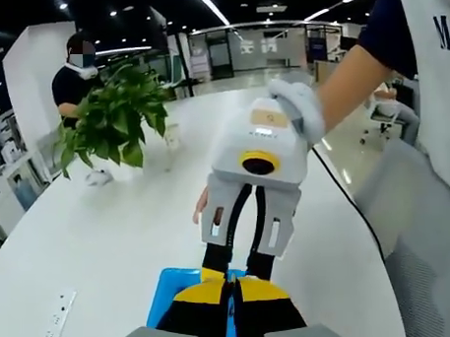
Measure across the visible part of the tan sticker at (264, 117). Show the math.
Physical size ~ 2.6 cm
Opposite edges: (251, 115), (288, 121)
Size in the image = sqrt((288 - 251)**2 + (121 - 115)**2) = 37 px
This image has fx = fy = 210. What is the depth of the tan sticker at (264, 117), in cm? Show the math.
Distance from the camera = focal length * physical size / size in the image = 210 * 2.6 / 37 = 14.8 cm
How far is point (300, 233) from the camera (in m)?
0.359
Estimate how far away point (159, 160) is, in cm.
70.2
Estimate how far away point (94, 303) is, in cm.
27.8
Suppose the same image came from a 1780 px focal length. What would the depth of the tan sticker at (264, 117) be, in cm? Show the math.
Distance from the camera = focal length * physical size / size in the image = 1780 * 2.6 / 37 = 125.1 cm
